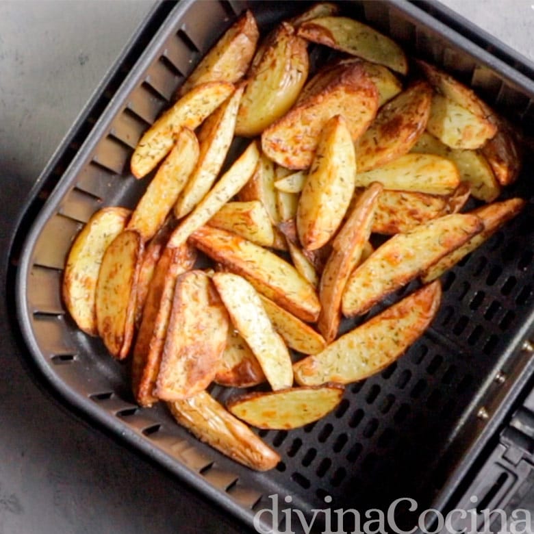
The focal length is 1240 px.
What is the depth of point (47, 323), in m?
0.589
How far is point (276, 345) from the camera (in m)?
0.596
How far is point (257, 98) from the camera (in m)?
0.602
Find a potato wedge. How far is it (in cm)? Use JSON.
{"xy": [157, 321], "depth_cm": 58.4}
